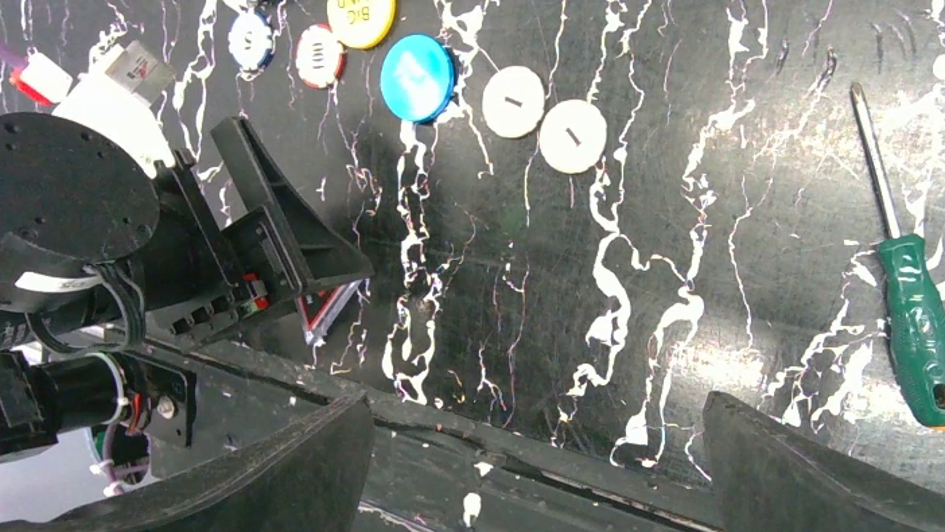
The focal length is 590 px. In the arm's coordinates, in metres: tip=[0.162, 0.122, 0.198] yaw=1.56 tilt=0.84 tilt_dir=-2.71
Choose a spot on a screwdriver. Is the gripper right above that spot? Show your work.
Screwdriver: pixel (929, 356)
Where the gripper would land: (684, 321)
Error right in the picture ≈ 0.111 m
Error up in the picture ≈ -0.008 m
Picture right, in the arm's axes = (cos(yaw), sin(yaw)) = (cos(1.56), sin(1.56)) = (0.011, 1.000)
Picture up, in the arm's axes = (-sin(yaw), cos(yaw)) = (-1.000, 0.011)
Move = error right · picture right + error up · picture up = 0.111 · (0.011, 1.000) + (-0.008) · (-1.000, 0.011) = (0.009, 0.111) m
New position = tip + move = (0.162, 0.122) + (0.009, 0.111) = (0.171, 0.233) m
Length of the move = √(0.009² + 0.111²) = 0.111 m
Lined up (within 0.02 m)? 0.111 ≥ 0.02, so no
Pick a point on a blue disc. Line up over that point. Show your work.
Blue disc: pixel (417, 73)
Where the gripper would land: (684, 321)
Error right in the picture ≈ -0.161 m
Error up in the picture ≈ 0.146 m
Picture right, in the arm's axes = (cos(yaw), sin(yaw)) = (cos(1.56), sin(1.56)) = (0.011, 1.000)
Picture up, in the arm's axes = (-sin(yaw), cos(yaw)) = (-1.000, 0.011)
Move = error right · picture right + error up · picture up = -0.161 · (0.011, 1.000) + 0.146 · (-1.000, 0.011) = (-0.148, -0.159) m
New position = tip + move = (0.162, 0.122) + (-0.148, -0.159) = (0.014, -0.037) m
Length of the move = √((-0.148)² + (-0.159)²) = 0.217 m
Lined up before the move (within 0.02 m)? 0.217 ≥ 0.02, so no
